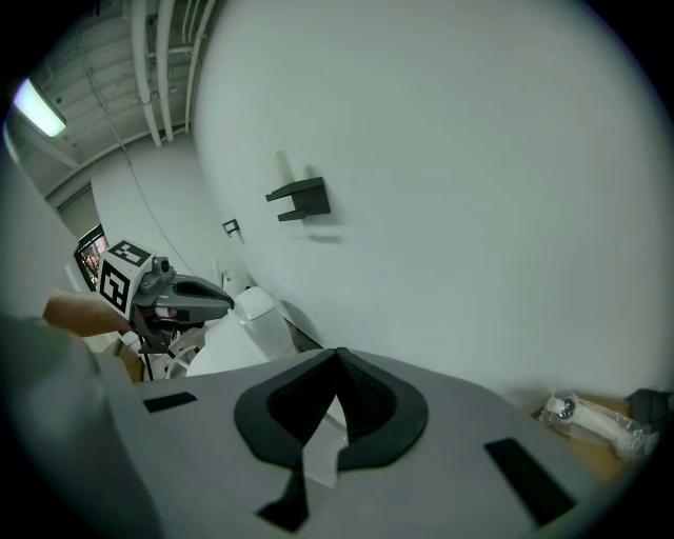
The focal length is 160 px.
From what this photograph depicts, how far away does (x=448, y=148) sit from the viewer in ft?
0.578

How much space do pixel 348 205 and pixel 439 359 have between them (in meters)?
0.502

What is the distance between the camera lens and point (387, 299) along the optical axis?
43.0 cm

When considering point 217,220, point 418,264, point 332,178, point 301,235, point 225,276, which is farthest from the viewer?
point 217,220

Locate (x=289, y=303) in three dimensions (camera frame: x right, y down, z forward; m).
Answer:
(-0.363, 0.234, 1.157)

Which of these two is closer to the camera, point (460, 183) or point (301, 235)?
point (460, 183)

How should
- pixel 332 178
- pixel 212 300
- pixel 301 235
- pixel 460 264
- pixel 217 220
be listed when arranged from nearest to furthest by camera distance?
pixel 212 300 → pixel 460 264 → pixel 332 178 → pixel 301 235 → pixel 217 220

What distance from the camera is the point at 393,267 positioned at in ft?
1.201

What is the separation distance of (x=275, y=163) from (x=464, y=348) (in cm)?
66.1

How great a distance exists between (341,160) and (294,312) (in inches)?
42.40

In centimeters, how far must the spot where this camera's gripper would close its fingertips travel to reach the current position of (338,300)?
51.3

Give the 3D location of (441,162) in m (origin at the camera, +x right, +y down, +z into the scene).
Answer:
(0.163, -0.172, 0.194)

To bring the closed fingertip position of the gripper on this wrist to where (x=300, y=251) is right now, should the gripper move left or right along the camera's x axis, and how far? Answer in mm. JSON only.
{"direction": "left", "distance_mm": 142}

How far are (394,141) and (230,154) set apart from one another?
0.952 m

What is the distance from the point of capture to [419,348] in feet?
1.409

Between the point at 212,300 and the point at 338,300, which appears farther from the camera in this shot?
the point at 338,300

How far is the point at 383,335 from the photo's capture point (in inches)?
20.59

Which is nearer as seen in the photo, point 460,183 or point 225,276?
point 460,183

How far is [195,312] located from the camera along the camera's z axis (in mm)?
164

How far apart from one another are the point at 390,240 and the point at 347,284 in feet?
0.772

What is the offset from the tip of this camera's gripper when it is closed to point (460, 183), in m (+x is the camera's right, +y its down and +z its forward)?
(0.197, -0.190, 0.085)

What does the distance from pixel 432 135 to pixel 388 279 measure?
31.5cm

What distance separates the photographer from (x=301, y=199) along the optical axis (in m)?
0.461

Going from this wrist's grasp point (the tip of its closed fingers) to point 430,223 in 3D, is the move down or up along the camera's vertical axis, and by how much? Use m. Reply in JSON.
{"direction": "up", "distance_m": 0.142}

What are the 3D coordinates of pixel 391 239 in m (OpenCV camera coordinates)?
(0.117, -0.072, 0.333)

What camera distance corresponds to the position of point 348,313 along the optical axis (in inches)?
24.29

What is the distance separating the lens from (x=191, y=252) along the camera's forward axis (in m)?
1.691
